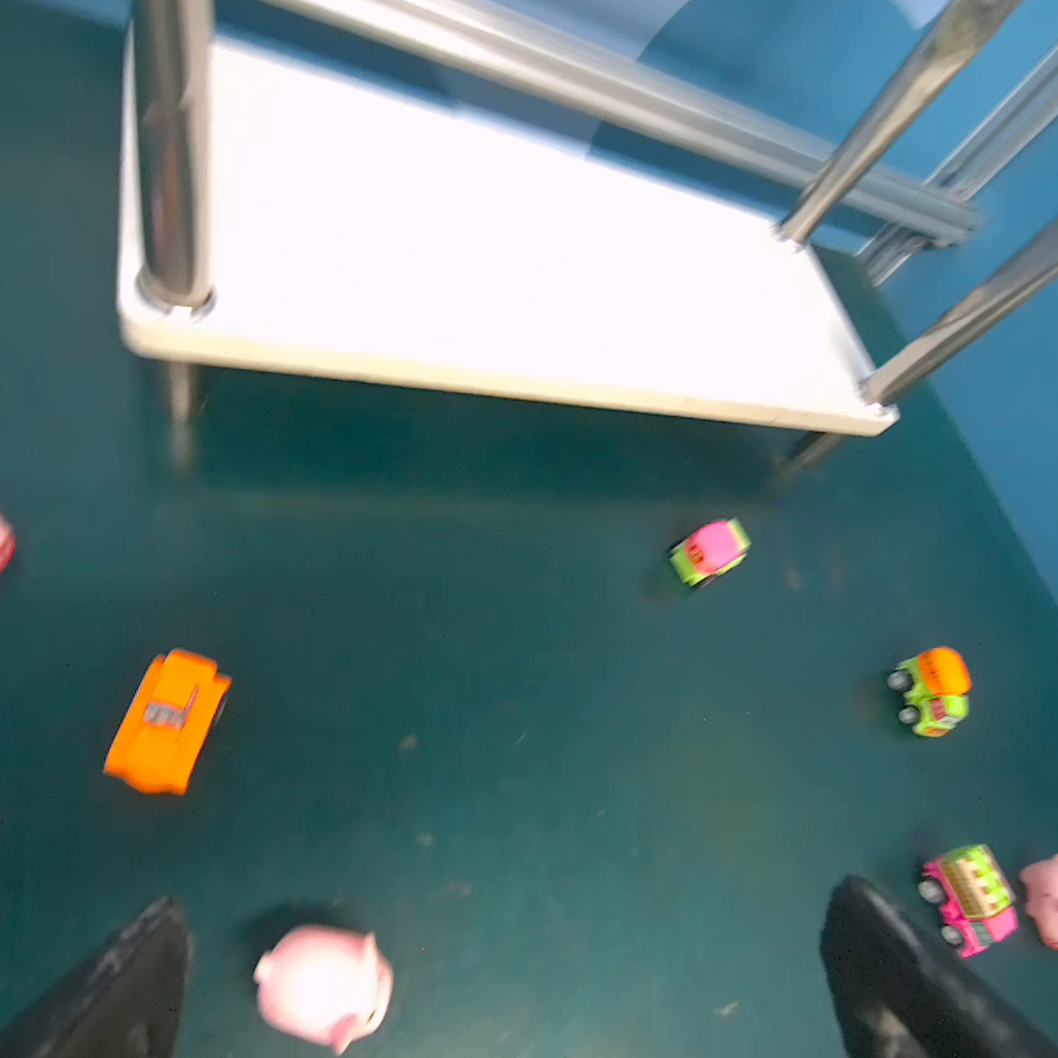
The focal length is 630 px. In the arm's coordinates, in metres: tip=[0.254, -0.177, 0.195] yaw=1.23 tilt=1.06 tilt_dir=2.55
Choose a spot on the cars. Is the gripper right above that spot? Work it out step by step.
Cars: at (166, 722)
Where the gripper would land: (307, 951)
Gap right in the image ≈ -0.061 m
Gap up in the image ≈ 0.067 m
Image right, in the arm's axes = (cos(yaw), sin(yaw)) = (cos(1.23), sin(1.23)) = (0.334, 0.942)
Image up, in the arm's axes = (-sin(yaw), cos(yaw)) = (-0.942, 0.334)
Move = gap right × image right + gap up × image up = -0.061 × (0.334, 0.942) + 0.067 × (-0.942, 0.334) = (-0.083, -0.035) m
Target = tip + move = (0.254, -0.177) + (-0.083, -0.035) = (0.171, -0.212) m
Length of the move = √((-0.083)² + (-0.035)²) = 0.090 m
Lined up (within 0.02 m)? 0.090 ≥ 0.02, so no
